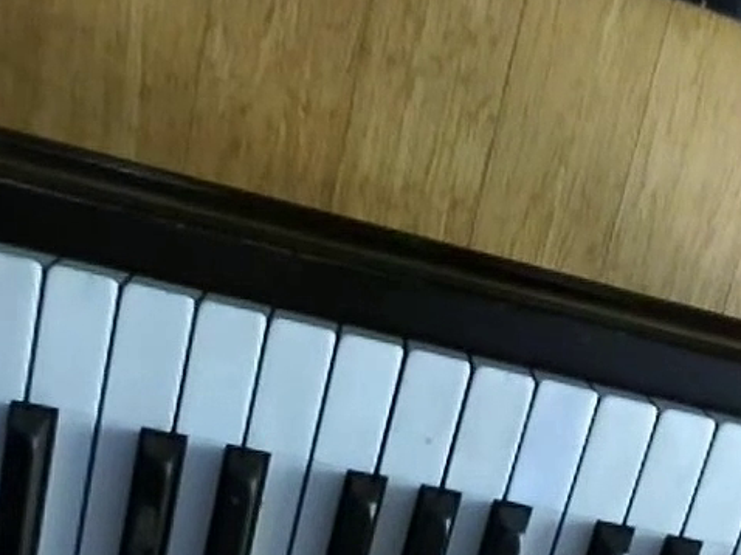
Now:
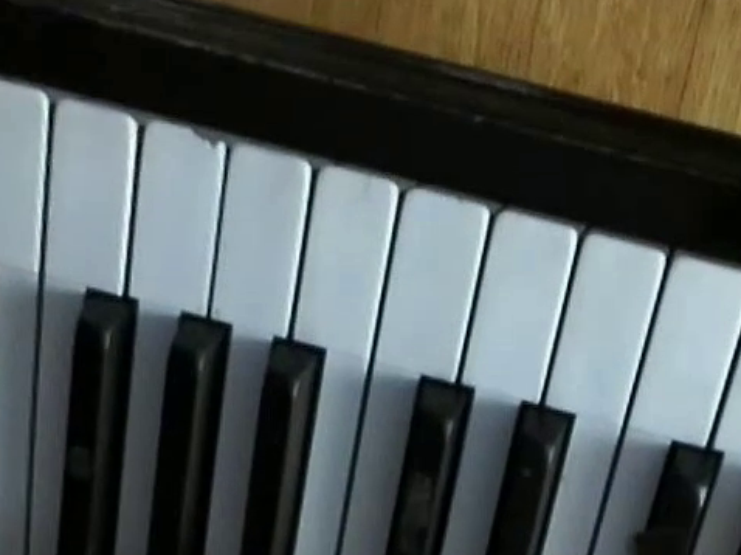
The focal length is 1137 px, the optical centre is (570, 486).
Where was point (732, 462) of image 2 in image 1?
[394, 484]
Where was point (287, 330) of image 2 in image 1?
[23, 395]
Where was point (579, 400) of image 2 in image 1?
[273, 442]
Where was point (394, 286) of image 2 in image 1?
[116, 357]
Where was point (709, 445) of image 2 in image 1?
[376, 472]
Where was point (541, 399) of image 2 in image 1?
[243, 442]
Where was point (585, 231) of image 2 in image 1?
[271, 312]
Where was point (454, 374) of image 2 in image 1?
[170, 425]
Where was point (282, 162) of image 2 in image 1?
[15, 261]
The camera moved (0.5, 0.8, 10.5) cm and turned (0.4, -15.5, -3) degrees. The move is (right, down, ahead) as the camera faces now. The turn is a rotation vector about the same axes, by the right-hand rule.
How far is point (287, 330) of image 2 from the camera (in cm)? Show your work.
In image 1: (23, 395)
Lens distortion: small
Without the rotation = (23, 395) rotated by (-0.4, 15.5, 3) degrees = (370, 392)
Parallax in x = 370 − 287 = 83 px
Pixels from centre = 370 − 570 = -200 px
Depth = (focal length × move right − pixels from centre × move ahead) ÷ parallax = (1137 × 0.5 − (-200) × 10.5) ÷ 83 = (568.5 − (-2100)) ÷ 83 = 2668.5 ÷ 83 = 32.2 cm
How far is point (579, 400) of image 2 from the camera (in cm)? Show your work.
In image 1: (273, 442)
Lens distortion: small
Without the rotation = (273, 442) rotated by (-0.4, 15.5, 3) degrees = (589, 444)
Parallax in y = 444 − 400 = 44 px
Pixels from centre = 444 − 486 = -42 px
Depth = (focal length × move down − pixels from centre × move ahead) ÷ parallax = (1137 × 0.8 − (-42) × 10.5) ÷ 44 = (909.6 − (-441)) ÷ 44 = 1350.6 ÷ 44 = 30.7 cm
